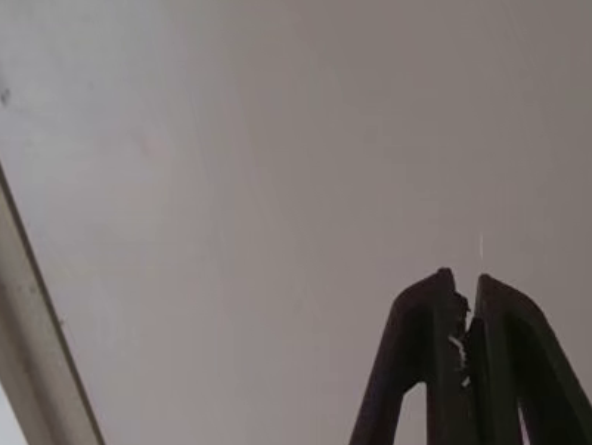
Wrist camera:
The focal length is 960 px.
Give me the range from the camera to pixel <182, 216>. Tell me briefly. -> About 59.3 cm from the camera.
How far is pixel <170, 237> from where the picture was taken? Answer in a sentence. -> It's roughly 60.1 cm from the lens.
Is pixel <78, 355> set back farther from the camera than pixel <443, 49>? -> Yes.
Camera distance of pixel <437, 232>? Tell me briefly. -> 58.1 cm.
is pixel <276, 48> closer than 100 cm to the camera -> Yes.
